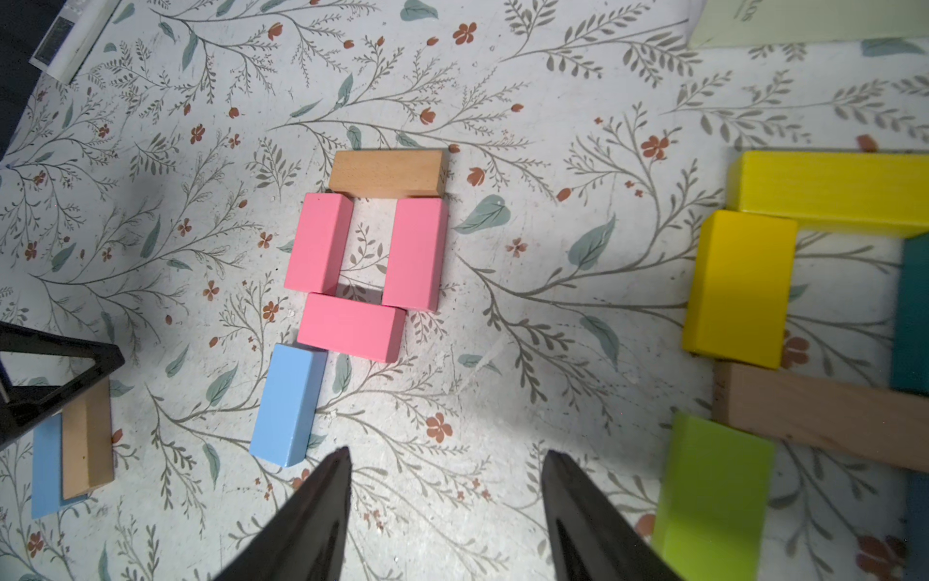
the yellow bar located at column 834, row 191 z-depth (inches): 5.4
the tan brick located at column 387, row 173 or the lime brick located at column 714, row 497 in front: lime brick
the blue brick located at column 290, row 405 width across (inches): 1.3
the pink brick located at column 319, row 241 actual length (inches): 2.4
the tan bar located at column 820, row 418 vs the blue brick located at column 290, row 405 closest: tan bar
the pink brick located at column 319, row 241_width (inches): 1.3
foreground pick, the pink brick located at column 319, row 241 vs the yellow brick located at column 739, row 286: yellow brick
